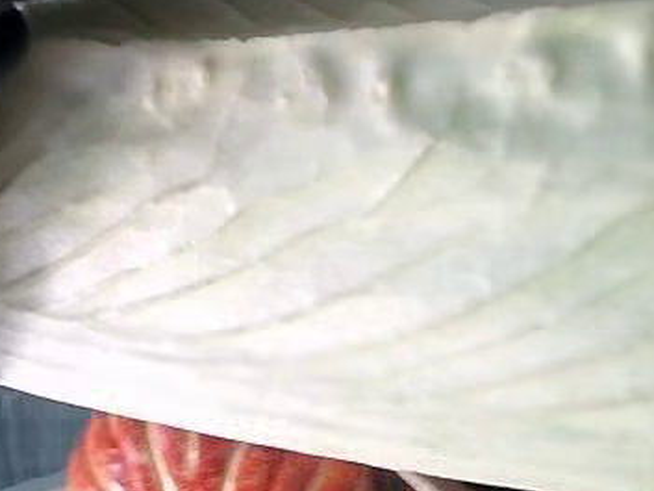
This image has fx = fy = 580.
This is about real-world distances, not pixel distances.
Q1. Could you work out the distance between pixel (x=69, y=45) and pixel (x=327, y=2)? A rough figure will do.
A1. 3 centimetres

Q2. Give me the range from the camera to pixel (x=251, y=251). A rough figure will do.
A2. 9 centimetres

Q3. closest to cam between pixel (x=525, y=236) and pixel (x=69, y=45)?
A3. pixel (x=69, y=45)

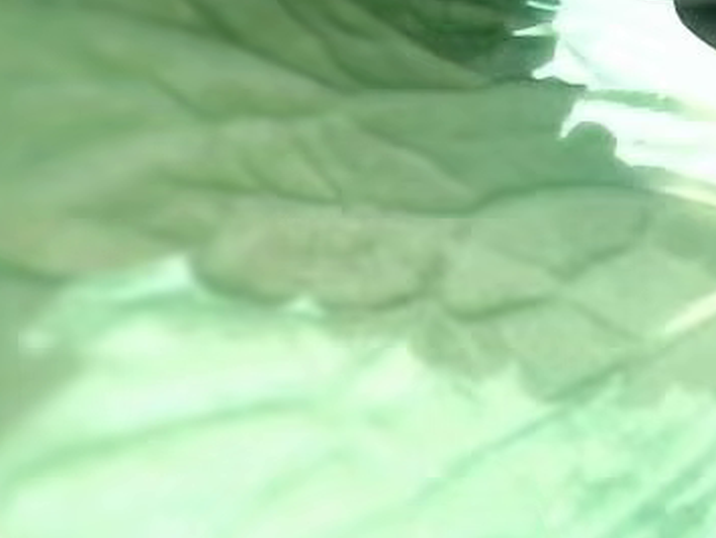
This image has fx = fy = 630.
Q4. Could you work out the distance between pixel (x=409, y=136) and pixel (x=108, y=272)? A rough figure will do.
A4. 4 centimetres

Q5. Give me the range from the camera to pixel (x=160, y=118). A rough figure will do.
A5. 8 centimetres

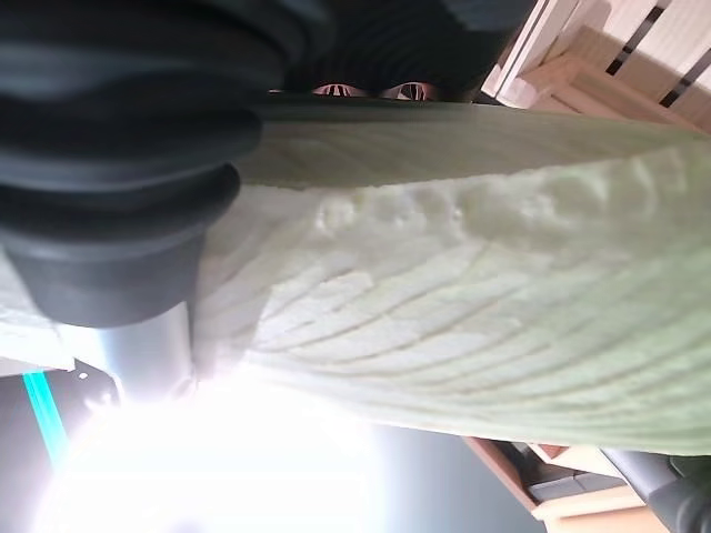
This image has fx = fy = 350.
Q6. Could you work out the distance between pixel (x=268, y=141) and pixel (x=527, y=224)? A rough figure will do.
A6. 6 centimetres

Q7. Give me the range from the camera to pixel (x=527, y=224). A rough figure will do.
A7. 8 centimetres

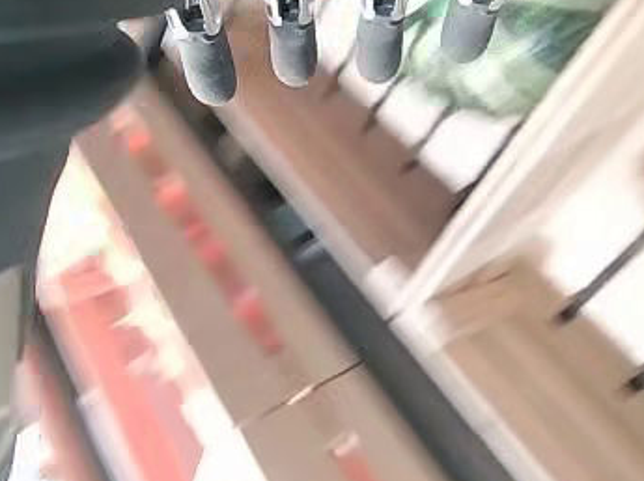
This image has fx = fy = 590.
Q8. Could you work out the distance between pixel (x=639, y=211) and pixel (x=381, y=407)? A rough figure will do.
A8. 28 centimetres

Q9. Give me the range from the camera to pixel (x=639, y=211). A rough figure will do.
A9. 51 centimetres

